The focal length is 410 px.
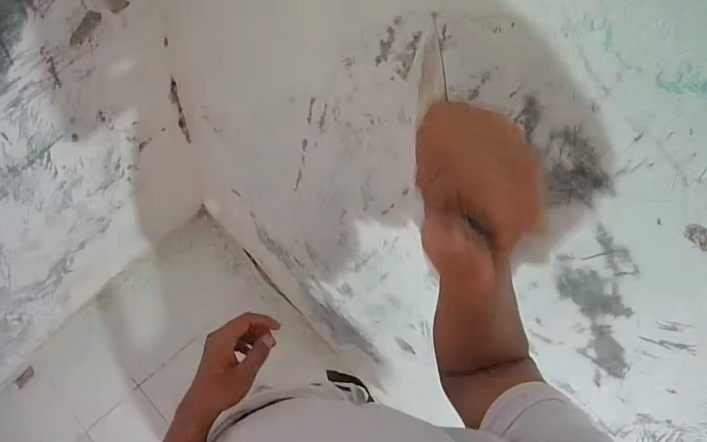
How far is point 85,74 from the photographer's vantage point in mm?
624

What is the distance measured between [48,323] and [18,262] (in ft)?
1.412

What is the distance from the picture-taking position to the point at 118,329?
1.282m

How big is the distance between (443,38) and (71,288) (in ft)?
4.299

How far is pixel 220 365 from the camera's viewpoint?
41.8 cm

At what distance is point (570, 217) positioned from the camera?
13.93 inches

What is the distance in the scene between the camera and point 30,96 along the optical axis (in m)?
0.540

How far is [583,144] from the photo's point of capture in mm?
300

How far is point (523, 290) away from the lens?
467 millimetres

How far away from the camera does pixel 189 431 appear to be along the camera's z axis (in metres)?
0.380

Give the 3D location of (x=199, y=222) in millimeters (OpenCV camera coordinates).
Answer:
(-599, -6, 1513)

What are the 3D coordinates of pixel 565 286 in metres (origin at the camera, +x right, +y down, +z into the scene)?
(0.237, 0.062, 0.403)

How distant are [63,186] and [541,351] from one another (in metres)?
1.021

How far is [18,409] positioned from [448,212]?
68.47 inches

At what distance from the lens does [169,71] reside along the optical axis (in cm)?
81.7

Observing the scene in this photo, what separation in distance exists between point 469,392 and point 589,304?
16.8 centimetres

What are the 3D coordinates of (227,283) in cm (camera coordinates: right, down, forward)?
(-48.4, 23.2, 148.8)
